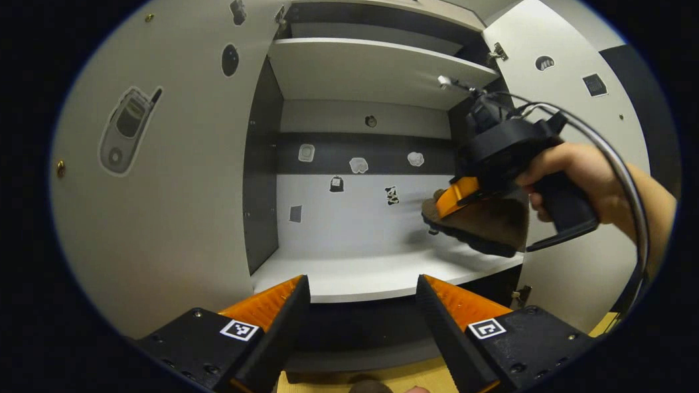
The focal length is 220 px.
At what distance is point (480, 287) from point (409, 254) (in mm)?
221

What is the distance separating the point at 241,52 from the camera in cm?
15.5

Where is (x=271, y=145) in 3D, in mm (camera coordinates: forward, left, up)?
(429, 171, 125)

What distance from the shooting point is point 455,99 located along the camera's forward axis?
46.3cm

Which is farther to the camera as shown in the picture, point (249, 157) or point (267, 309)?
point (249, 157)

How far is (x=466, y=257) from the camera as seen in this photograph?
0.35 meters

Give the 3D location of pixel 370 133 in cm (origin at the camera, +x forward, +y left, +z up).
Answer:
(51.8, -5.1, 18.2)

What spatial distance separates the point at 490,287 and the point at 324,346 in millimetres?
384

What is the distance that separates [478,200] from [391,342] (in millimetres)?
348

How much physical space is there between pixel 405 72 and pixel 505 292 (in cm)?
57.2

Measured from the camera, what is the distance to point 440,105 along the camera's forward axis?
0.51 m

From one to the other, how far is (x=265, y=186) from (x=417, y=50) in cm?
42.0

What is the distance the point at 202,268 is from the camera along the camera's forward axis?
0.417 ft

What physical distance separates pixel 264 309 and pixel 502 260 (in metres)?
0.37

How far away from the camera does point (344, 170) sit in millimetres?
514

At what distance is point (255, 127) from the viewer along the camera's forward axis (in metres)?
0.30

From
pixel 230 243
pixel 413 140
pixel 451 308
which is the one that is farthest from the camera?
pixel 413 140

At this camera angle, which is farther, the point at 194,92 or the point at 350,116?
the point at 350,116

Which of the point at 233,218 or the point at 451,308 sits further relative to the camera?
the point at 233,218

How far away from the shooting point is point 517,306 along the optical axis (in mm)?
264

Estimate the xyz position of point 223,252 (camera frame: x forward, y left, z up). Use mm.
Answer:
(167, 118, -60)

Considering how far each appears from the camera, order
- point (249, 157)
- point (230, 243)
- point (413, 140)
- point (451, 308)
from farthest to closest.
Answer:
point (413, 140) → point (249, 157) → point (230, 243) → point (451, 308)

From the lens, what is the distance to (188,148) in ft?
0.37
